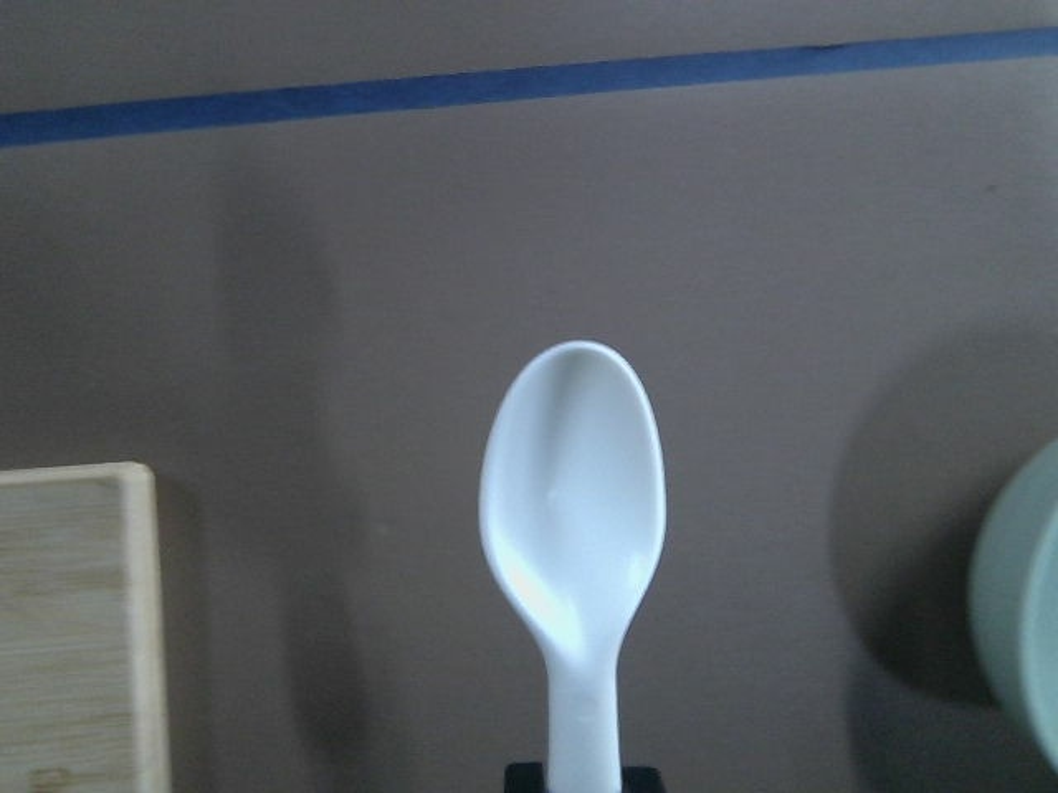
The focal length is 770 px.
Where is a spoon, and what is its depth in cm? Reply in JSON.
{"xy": [571, 471], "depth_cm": 15.1}
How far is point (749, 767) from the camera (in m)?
0.269
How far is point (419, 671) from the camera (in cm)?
25.0
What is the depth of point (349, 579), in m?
0.244
